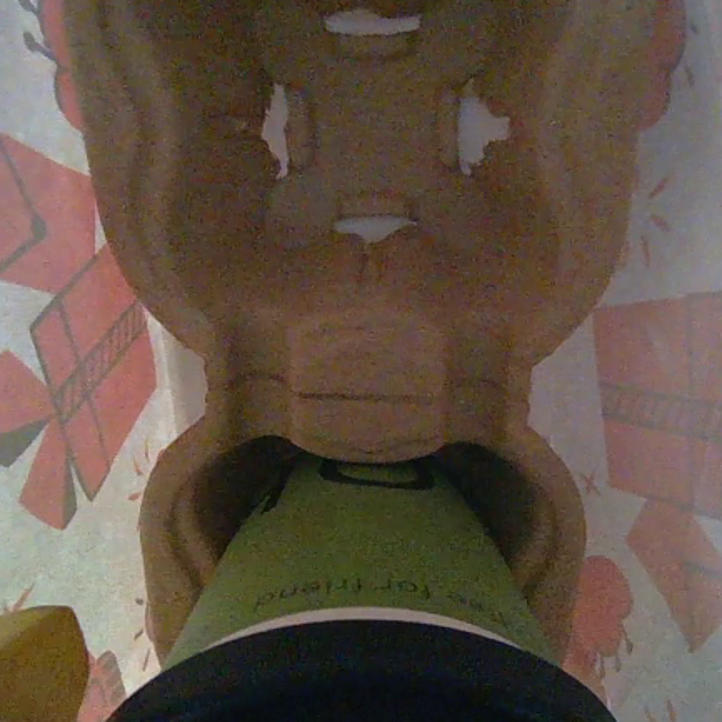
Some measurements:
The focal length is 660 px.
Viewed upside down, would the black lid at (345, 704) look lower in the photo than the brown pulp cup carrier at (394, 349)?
no

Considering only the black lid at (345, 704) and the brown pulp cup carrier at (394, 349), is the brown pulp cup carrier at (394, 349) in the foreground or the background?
the background

